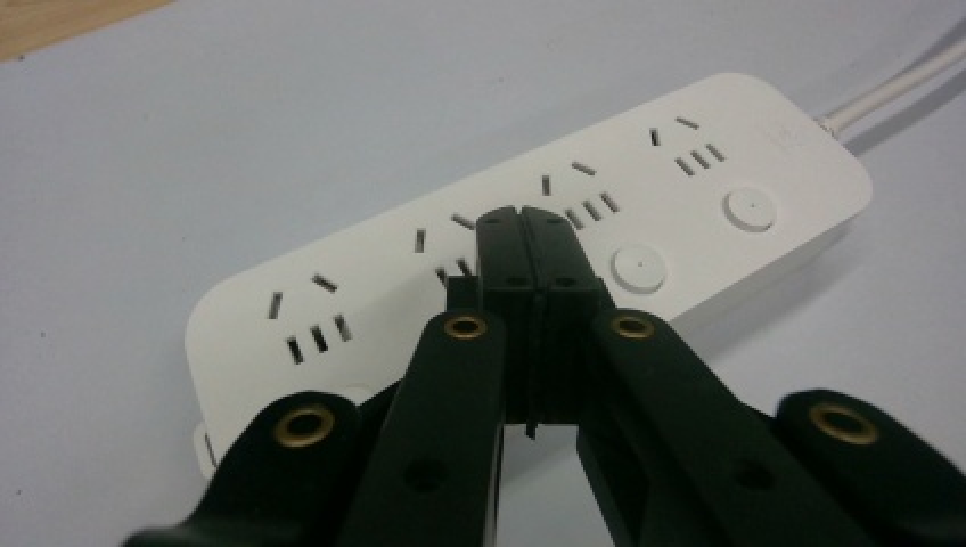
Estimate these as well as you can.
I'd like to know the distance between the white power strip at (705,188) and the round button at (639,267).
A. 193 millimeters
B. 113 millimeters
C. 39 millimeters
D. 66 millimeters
C

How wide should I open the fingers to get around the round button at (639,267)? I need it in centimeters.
1.5 centimeters

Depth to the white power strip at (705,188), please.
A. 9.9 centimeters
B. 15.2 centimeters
B

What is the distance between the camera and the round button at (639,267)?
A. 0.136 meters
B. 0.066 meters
A

